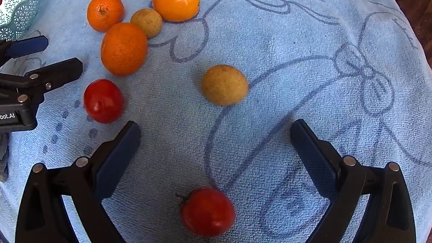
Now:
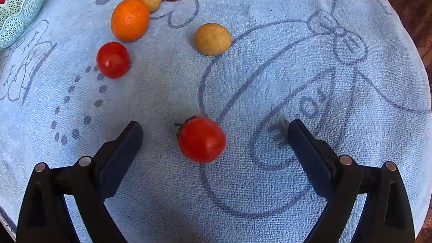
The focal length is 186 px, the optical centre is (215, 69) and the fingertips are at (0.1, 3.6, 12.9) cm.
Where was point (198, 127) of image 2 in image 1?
[204, 201]
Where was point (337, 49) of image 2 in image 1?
[365, 96]
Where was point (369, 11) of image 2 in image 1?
[396, 45]
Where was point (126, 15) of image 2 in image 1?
[118, 47]
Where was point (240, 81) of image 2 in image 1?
[255, 141]
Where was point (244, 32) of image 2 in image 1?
[262, 72]
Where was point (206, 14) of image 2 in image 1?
[216, 45]
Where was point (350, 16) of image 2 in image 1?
[377, 51]
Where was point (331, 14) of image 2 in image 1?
[358, 48]
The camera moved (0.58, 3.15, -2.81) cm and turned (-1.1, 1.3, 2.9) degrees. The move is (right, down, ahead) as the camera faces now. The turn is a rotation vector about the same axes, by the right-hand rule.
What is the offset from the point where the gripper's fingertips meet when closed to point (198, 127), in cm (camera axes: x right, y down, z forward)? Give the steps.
Match in image 1: (204, 201)
Lens distortion: too large to triangulate
Estimated depth ≈ 10.0 cm
Right of the camera = (x − centre x) × depth / focal length = (198 − 215) × 10.0 / 186 = -0.9 cm
Down from the camera = (y − centre y) × depth / focal length = (127 − 69) × 10.0 / 186 = 3.1 cm
Offset = (right, down, depth) − fingertips = (-0.9, 3.1, 10.0) − (0.1, 3.6, 12.9) = (-1.0, -0.5, -2.9) cm
Would closing now pinch that exact spot? maybe
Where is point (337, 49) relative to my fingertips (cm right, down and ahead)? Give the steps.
Match in image 1: (365, 96)
Lens distortion: too large to triangulate
Estimated depth ≈ 14.2 cm
Right of the camera ≈ 11.2 cm
Down from the camera ≈ -1.8 cm
Offset = (right, down, depth) − fingertips = (11.2, -1.8, 14.2) − (0.1, 3.6, 12.9) = (11.1, -5.4, 1.3) cm
Would closing now pinch that exact spot? no
